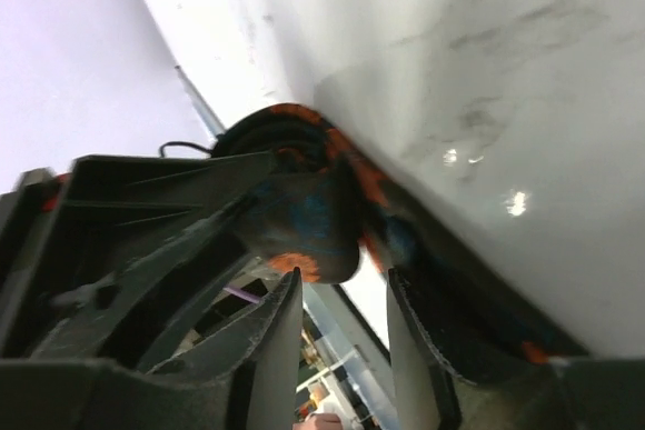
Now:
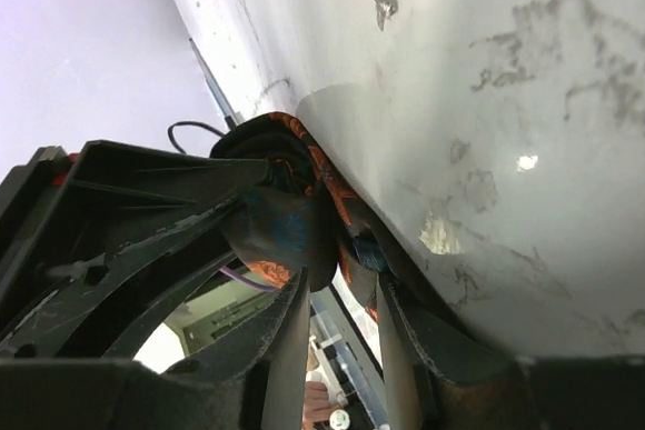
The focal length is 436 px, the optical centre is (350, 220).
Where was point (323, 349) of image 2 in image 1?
[332, 373]
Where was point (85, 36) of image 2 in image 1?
[72, 70]
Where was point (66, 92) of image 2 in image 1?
[56, 128]
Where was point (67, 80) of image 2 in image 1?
[57, 115]
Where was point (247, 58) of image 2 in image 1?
[230, 31]
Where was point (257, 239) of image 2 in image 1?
moved
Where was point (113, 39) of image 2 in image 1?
[101, 72]
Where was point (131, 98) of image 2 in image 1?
[122, 130]
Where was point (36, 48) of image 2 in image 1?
[24, 85]
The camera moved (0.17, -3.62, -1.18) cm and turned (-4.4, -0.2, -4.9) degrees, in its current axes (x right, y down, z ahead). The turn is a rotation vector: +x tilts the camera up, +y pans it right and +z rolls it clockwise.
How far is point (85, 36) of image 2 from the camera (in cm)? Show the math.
Same point in image 1: (72, 70)
Lens distortion: small
With the camera's turn undone = (72, 70) rotated by (4.4, 0.2, 4.9) degrees = (81, 8)
Parallax in y = 8 - 36 = -28 px
Pixels from centre = 8 - 220 = -212 px
Depth = (focal length · move down - pixels from centre · move ahead) / parallax = (436 · (-3.62) - (-212) · (-1.18)) / (-28) = (-1578.32 - 250.16) / (-28) = -1828.48 / (-28) = 65.3 cm
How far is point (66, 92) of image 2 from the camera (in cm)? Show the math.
Same point in image 1: (56, 128)
Lens distortion: small
With the camera's turn undone = (56, 128) rotated by (4.4, 0.2, 4.9) degrees = (62, 67)
Parallax in y = 67 - 92 = -25 px
Pixels from centre = 67 - 220 = -153 px
Depth = (focal length · move down - pixels from centre · move ahead) / parallax = (436 · (-3.62) - (-153) · (-1.18)) / (-25) = (-1578.32 - 180.54) / (-25) = -1758.86 / (-25) = 70.4 cm
